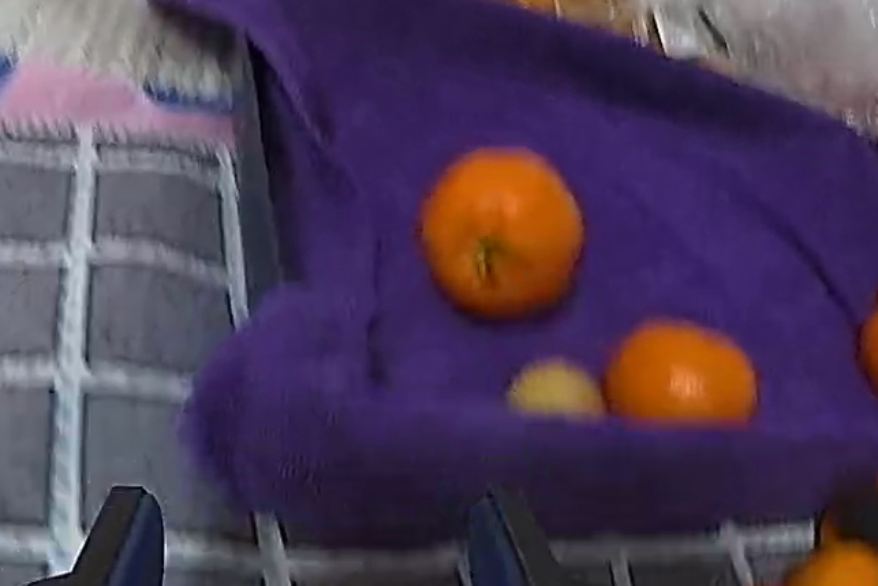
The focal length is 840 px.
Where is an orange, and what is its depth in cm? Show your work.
Pixel: (501, 219)
Opposite edges: (475, 152), (529, 314)
Apparent size = sqrt((529 - 475)^2 + (314 - 152)^2) = 171 px
Real size: about 4.3 cm
Depth = focal length * real size / apparent size = 840 * 4.3 / 171 = 21.1 cm
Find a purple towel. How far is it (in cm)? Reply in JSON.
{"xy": [357, 410], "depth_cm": 15.0}
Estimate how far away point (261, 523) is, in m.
0.165
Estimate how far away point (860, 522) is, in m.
0.182
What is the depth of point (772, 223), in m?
0.322
